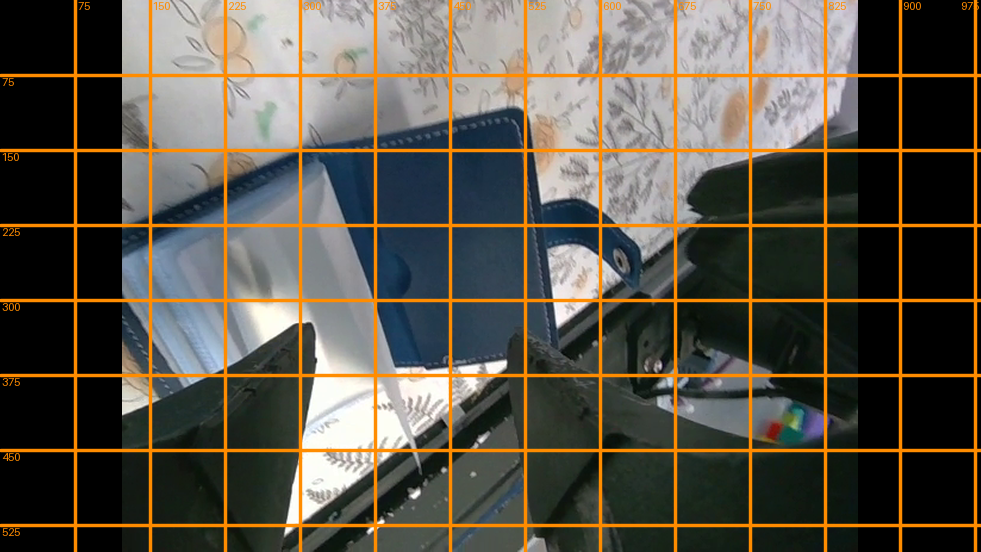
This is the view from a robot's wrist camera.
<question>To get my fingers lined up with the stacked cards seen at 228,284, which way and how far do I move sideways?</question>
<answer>Left by 58 millimetres</answer>
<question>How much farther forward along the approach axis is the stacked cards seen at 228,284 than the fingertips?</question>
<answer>22 millimetres</answer>
